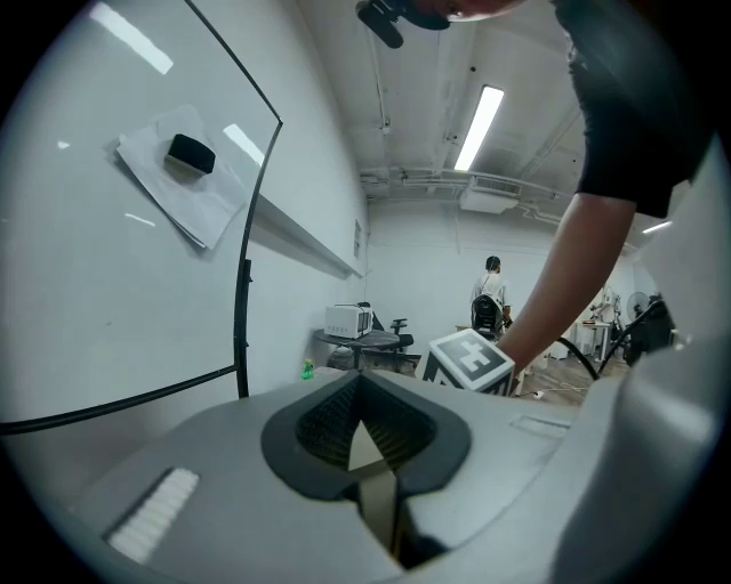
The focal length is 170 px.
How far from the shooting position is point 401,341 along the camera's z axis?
8.759 feet

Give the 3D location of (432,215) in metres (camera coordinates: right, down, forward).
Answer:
(1.370, -1.518, 3.166)

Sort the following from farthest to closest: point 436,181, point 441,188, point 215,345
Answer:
point 441,188, point 436,181, point 215,345

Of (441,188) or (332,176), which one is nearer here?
(332,176)

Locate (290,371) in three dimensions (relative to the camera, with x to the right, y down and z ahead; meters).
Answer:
(-0.583, 0.646, 1.239)

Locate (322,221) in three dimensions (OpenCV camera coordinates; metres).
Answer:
(-0.340, -0.566, 1.343)

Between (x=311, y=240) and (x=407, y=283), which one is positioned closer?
(x=311, y=240)

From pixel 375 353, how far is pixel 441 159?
3457 mm

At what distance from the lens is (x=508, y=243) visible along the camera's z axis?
9.412 ft

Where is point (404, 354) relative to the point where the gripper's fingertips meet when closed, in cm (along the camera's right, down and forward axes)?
(75.0, 113.4, 293.3)

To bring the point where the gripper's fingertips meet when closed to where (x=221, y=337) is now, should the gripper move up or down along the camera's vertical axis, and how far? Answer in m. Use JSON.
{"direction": "down", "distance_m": 0.072}

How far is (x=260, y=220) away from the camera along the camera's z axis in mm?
863

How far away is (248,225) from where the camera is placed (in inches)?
17.56

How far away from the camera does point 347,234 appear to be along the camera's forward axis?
2114mm

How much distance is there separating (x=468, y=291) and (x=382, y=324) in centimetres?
176.3

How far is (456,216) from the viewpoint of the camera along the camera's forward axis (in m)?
3.088

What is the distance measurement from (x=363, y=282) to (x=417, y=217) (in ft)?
5.558

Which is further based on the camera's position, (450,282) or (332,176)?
(450,282)

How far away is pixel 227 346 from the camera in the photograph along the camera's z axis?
39.6 centimetres

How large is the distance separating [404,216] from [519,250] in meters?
2.520

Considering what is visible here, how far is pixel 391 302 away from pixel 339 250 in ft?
5.518

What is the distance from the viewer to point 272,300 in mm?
1032

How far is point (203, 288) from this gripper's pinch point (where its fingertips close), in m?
0.447

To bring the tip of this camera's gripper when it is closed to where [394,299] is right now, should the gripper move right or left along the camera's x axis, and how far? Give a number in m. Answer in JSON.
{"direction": "right", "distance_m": 0.560}

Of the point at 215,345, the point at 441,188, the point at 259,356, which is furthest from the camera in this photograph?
the point at 441,188

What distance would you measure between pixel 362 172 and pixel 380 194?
0.720 m

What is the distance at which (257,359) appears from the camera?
0.890 meters
